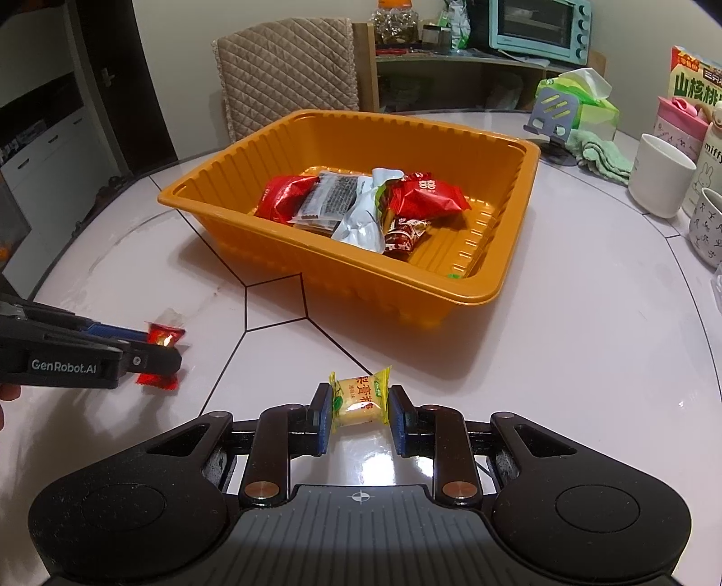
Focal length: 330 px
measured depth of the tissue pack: 362 mm
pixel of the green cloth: column 600, row 156
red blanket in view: no
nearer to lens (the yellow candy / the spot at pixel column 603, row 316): the yellow candy
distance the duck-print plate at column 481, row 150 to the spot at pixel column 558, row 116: no duck-print plate in view
